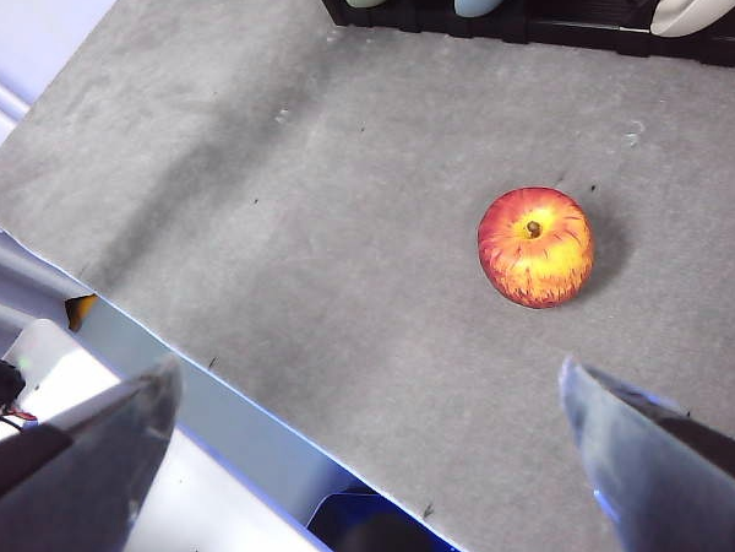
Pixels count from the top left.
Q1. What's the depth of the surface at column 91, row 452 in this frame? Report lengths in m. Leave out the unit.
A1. 0.095

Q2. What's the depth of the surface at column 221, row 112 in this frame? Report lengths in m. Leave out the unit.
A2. 0.609

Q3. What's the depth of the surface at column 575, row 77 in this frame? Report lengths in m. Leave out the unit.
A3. 0.440

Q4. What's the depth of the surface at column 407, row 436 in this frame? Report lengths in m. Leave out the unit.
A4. 0.374

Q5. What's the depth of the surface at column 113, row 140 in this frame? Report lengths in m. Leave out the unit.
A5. 0.670

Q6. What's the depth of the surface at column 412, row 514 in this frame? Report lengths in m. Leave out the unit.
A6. 0.353

